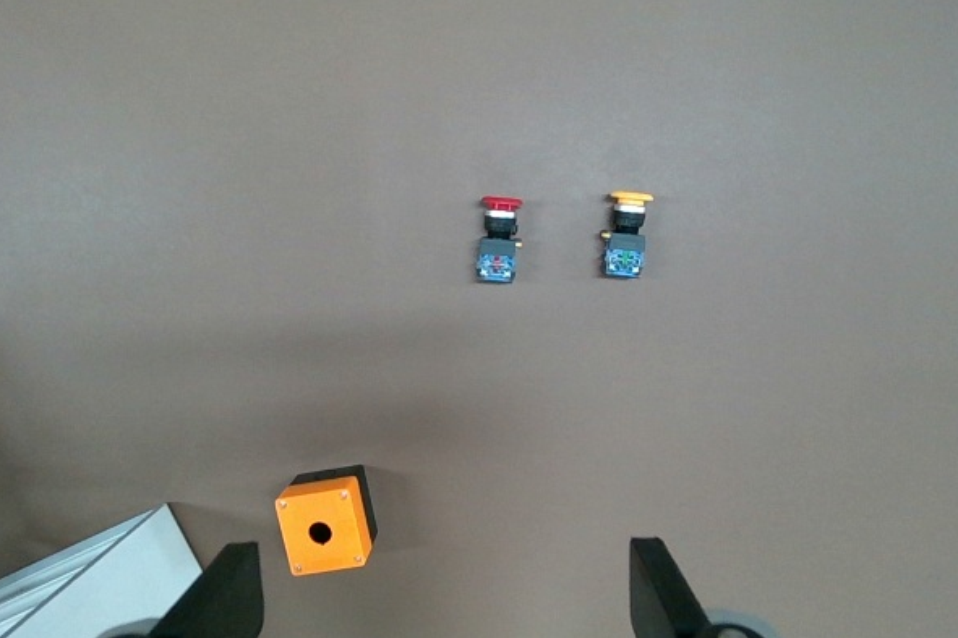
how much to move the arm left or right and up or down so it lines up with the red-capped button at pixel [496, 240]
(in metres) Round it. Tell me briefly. Roughly 0.02 m to the right and 0.09 m up.
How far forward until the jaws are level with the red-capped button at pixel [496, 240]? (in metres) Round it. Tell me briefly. The red-capped button at pixel [496, 240]: 0.42 m.
